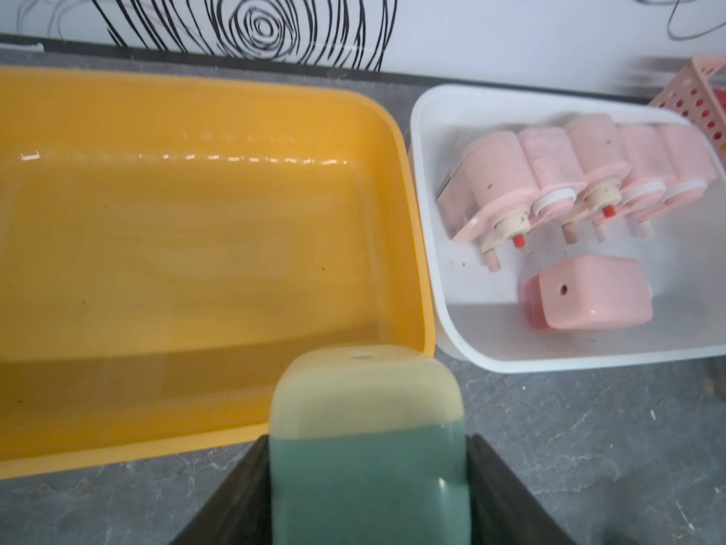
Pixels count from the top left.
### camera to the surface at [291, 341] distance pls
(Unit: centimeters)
About 26.2 cm.

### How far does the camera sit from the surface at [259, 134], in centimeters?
Estimated at 28.7 cm.

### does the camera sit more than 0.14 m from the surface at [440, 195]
Yep.

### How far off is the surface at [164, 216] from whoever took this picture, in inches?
It's 10.8 in away.

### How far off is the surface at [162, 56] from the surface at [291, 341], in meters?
Roughly 0.347 m in a straight line.

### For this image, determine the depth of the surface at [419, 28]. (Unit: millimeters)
Depth: 370 mm.

